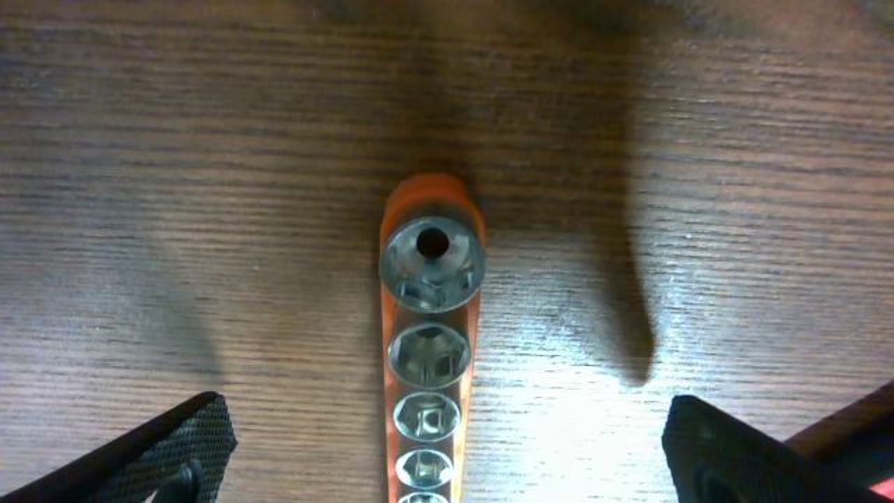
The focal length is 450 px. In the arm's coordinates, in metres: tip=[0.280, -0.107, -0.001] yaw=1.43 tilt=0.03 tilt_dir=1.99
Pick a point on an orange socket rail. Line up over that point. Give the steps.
Orange socket rail: at (390, 400)
Where the gripper would land: (442, 416)
Offset right in the picture ≈ -0.009 m
Offset up in the picture ≈ 0.010 m
Picture right, in the arm's axes = (cos(yaw), sin(yaw)) = (cos(1.43), sin(1.43)) = (0.140, 0.990)
Picture up, in the arm's axes = (-sin(yaw), cos(yaw)) = (-0.990, 0.140)
Move = offset right * picture right + offset up * picture up = -0.009 * (0.140, 0.990) + 0.010 * (-0.990, 0.140) = (-0.011, -0.008) m
New position = tip + move = (0.280, -0.107) + (-0.011, -0.008) = (0.269, -0.115) m
Length of the move = sqrt((-0.011)^2 + (-0.008)^2) = 0.014 m
Lined up before moving (within 0.02 m)? 0.014 < 0.02, so yes
